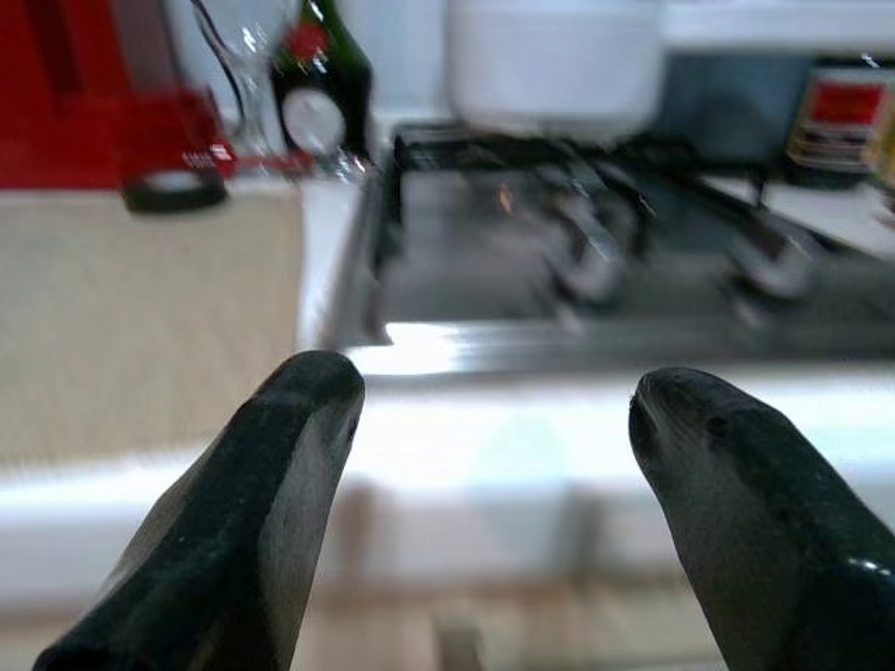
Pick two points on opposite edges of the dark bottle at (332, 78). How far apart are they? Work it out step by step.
True span ≈ 9.1 cm
Opposite edges: (271, 76), (370, 80)
Span in the image = √((370 − 271)² + (80 − 76)²) = 99 px
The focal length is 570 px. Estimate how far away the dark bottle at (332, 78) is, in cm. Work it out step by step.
Depth = focal length × true span ÷ span in the image = 570 × 9.1 ÷ 99 = 52.4 cm
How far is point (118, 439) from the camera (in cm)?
16.1
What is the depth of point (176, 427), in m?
0.17
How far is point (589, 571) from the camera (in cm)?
17.9
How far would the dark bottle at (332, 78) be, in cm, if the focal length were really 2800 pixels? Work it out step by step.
Depth = focal length × true span ÷ span in the image = 2800 × 9.1 ÷ 99 = 257.4 cm
